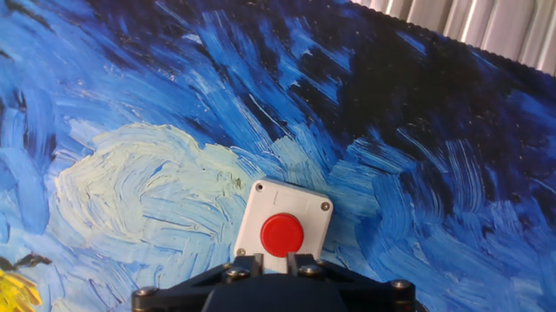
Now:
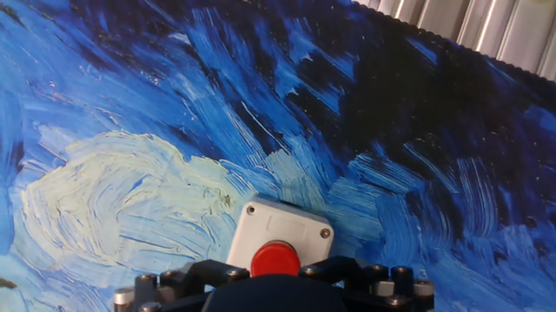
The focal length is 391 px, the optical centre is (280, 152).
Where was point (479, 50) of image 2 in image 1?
[464, 41]
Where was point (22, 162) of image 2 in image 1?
[54, 152]
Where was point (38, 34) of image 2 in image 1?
[67, 38]
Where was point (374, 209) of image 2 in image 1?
[371, 188]
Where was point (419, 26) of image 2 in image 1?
[408, 21]
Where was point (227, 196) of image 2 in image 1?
[238, 179]
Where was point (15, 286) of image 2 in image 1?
[50, 262]
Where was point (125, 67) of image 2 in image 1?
[145, 65]
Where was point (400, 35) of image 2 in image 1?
[390, 29]
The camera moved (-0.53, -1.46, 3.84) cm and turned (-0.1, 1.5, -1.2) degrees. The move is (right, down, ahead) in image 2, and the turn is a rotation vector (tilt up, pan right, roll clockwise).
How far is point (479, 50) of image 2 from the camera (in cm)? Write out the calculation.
Same point in image 1: (464, 41)
Lens distortion: small
With the camera's turn undone = (464, 41) rotated by (0.1, -1.5, 1.2) degrees = (454, 45)
Parallax in x = 454 − 479 = -25 px
Pixels from centre = 454 − 280 = 174 px
Depth = (focal length × move right − pixels from centre × move ahead) ÷ parallax = (391 × (-0.53) − 174 × 3.84) ÷ (-25) = (-207.23 − 668.16) ÷ (-25) = -875.39 ÷ (-25) = 35.0 cm
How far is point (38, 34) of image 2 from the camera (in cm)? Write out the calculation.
Same point in image 1: (67, 38)
Lens distortion: small
With the camera's turn undone = (67, 38) rotated by (0.1, -1.5, 1.2) degrees = (56, 31)
Parallax in x = 56 − 38 = 18 px
Pixels from centre = 56 − 280 = -224 px
Depth = (focal length × move right − pixels from centre × move ahead) ÷ parallax = (391 × (-0.53) − (-224) × 3.84) ÷ 18 = (-207.23 − (-860.16)) ÷ 18 = 652.93 ÷ 18 = 36.3 cm
